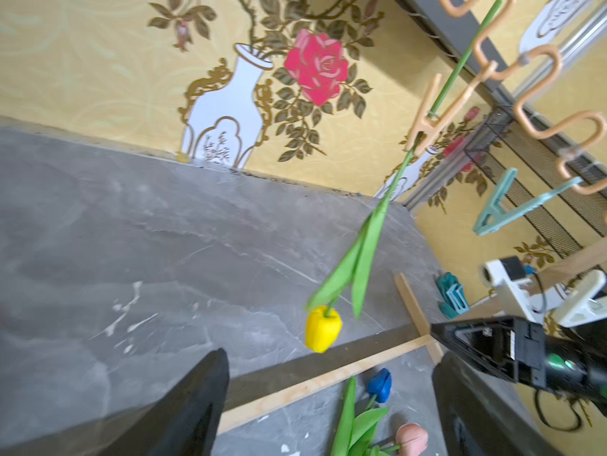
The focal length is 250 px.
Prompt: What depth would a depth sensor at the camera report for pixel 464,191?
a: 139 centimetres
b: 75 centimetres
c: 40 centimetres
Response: b

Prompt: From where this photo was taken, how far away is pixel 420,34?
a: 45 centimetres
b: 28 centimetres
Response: a

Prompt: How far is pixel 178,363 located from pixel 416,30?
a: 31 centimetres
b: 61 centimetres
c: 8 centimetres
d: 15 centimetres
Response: b

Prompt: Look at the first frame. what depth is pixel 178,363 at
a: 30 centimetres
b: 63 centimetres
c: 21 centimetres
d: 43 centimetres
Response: a

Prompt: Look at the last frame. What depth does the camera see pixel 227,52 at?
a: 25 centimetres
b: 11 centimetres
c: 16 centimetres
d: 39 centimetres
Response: d

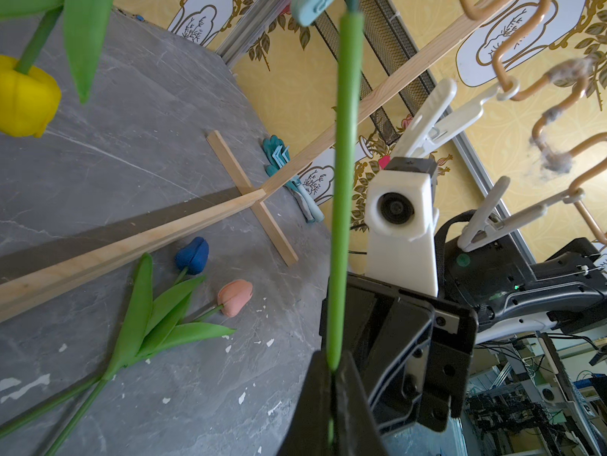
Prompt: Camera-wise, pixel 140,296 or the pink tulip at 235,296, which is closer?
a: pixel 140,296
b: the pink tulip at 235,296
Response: a

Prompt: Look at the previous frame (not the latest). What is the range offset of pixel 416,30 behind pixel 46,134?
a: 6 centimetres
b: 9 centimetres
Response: a

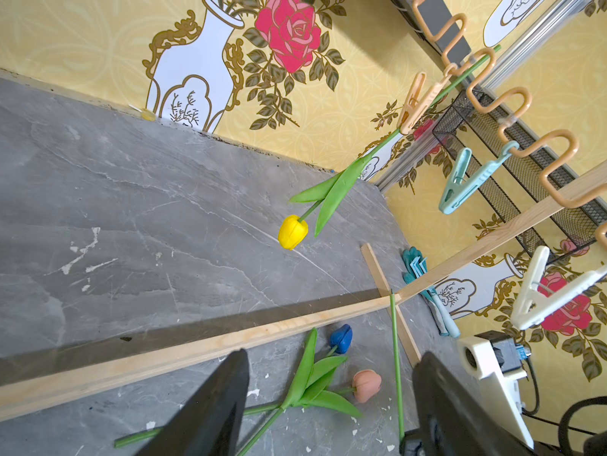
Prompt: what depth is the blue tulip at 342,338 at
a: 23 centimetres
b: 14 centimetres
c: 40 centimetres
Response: c

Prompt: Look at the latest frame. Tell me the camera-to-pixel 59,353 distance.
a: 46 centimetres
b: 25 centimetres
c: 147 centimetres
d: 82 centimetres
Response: b

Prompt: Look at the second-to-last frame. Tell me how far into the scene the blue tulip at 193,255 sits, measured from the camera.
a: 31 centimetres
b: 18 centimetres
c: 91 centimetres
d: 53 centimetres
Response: a

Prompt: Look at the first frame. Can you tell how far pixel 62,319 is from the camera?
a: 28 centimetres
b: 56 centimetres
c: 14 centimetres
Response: a

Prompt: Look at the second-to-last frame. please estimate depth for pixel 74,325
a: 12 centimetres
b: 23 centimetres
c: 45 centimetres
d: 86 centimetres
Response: b

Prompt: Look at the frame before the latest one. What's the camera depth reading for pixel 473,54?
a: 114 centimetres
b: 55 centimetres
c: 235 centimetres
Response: b

